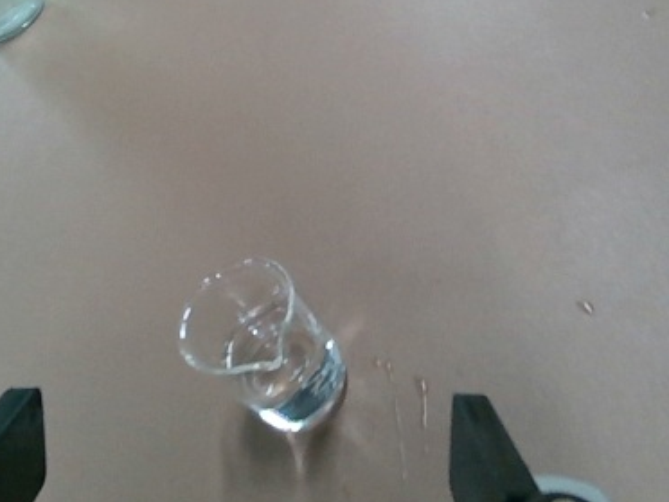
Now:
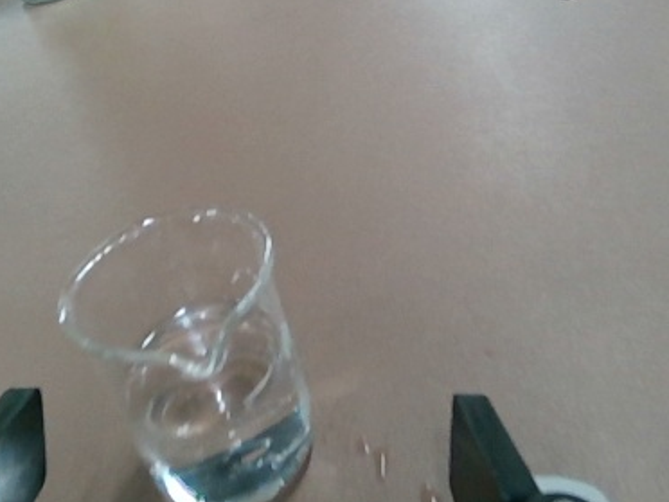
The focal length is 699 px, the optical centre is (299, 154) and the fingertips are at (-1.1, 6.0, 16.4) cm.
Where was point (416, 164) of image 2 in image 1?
[367, 144]
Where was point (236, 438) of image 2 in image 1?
[303, 382]
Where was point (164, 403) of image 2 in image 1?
[252, 373]
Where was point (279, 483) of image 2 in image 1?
[333, 397]
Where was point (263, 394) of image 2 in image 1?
[312, 354]
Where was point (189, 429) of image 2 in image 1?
[274, 388]
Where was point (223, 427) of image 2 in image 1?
[292, 378]
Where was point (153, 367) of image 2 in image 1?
[246, 372]
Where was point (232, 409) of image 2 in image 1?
[299, 370]
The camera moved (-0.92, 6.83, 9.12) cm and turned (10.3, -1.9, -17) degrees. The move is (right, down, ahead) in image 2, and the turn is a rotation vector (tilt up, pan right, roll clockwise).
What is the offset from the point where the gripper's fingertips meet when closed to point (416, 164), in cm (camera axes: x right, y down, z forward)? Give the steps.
In image 1: (367, 144)
Lens distortion: small
Corrected for the turn = (367, 144) rotated by (-10.3, 1.9, 17) degrees = (373, 293)
Shift in y = 293 - 164 = 129 px
Pixels from centre = 293 - 154 = 139 px
Depth = (focal length * move down - pixels from centre * move ahead) / shift = (699 * 6.83 - 139 * 9.12) / 129 = (4774.17 - 1267.68) / 129 = 3506.49 / 129 = 27.2 cm
Right of the camera = (x - centre x) * depth / focal length = (416 - 299) * 27.2 / 699 = 4.6 cm
Down from the camera = (y - centre y) * depth / focal length = (164 - 154) * 27.2 / 699 = 0.4 cm
Offset = (right, down, depth) - fingertips = (4.6, 0.4, 27.2) - (-1.1, 6.0, 16.4) = (5.7, -5.6, 10.8) cm
Would the fingertips close on that exact spot? no
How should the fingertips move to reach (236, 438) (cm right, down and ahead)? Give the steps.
In image 1: (303, 382)
Lens distortion: small
Corrected for the turn = (303, 382) rotated by (-10.3, 1.9, 17) degrees = (236, 523)
Shift in y = 523 - 438 = 85 px
Pixels from centre = 523 - 154 = 369 px
Depth = (focal length * move down - pixels from centre * move ahead) / shift = (699 * 6.83 - 369 * 9.12) / 85 = (4774.17 - 3365.28) / 85 = 1408.89 / 85 = 16.6 cm
Right of the camera = (x - centre x) * depth / focal length = (236 - 299) * 16.6 / 699 = -1.5 cm
Down from the camera = (y - centre y) * depth / focal length = (438 - 154) * 16.6 / 699 = 6.7 cm
Offset = (right, down, depth) - fingertips = (-1.5, 6.7, 16.6) - (-1.1, 6.0, 16.4) = (-0.4, 0.7, 0.2) cm
Would the fingertips close on that exact spot? yes
